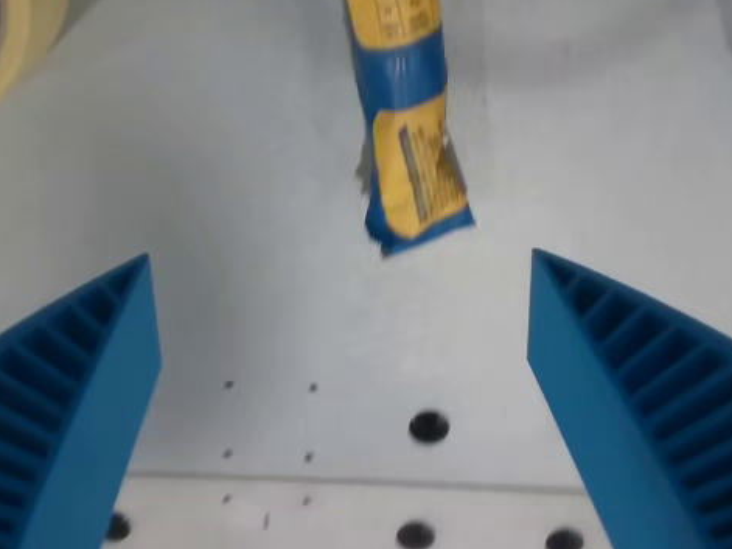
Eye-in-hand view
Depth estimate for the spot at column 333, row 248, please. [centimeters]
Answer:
Looks like 37.8 cm.
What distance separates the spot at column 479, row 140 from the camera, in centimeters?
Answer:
It's about 36.0 cm away.
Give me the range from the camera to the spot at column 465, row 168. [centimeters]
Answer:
Estimated at 36.5 cm.
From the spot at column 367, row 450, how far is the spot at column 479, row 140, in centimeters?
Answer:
Roughly 14.9 cm.
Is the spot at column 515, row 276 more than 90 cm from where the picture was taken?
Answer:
no
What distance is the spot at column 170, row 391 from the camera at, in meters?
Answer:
Maybe 0.404 m.
